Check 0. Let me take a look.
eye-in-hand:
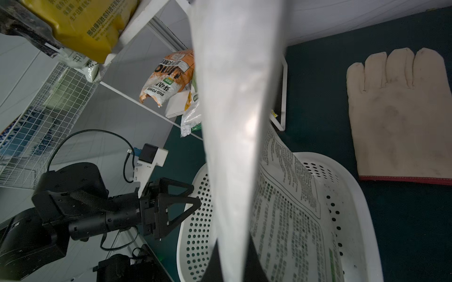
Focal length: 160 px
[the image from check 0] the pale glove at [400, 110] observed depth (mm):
278
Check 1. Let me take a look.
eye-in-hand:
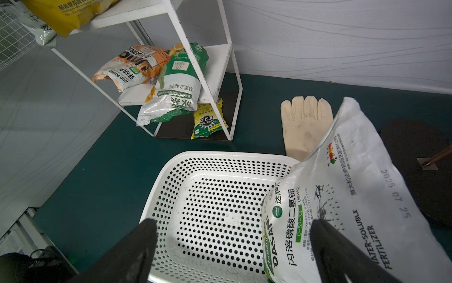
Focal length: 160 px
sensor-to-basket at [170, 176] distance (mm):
415
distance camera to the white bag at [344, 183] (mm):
174
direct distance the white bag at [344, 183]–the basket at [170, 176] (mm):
364
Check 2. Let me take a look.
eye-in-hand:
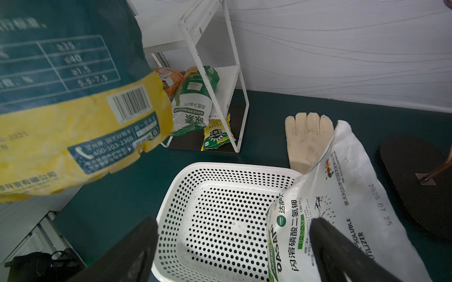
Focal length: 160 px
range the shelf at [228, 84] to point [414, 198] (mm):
498
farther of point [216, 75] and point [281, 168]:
point [216, 75]
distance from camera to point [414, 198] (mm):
339
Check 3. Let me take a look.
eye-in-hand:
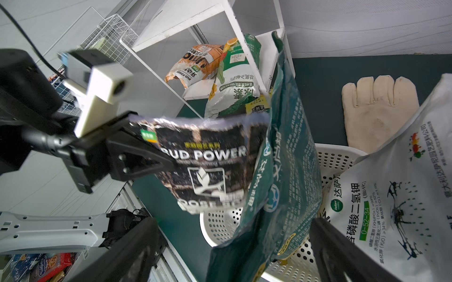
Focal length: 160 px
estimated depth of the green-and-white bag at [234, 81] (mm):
355
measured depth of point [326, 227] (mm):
83
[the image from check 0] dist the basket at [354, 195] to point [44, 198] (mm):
417
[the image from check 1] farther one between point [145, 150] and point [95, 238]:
point [145, 150]
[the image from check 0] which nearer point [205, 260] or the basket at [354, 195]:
basket at [354, 195]
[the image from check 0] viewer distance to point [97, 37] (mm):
205
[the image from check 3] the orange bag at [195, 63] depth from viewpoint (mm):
405
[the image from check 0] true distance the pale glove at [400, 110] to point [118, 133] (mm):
829
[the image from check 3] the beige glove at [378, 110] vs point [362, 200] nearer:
point [362, 200]
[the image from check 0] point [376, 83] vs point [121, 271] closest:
point [376, 83]
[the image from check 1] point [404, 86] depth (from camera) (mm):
429
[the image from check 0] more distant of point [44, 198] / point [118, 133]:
point [118, 133]
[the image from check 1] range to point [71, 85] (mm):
580
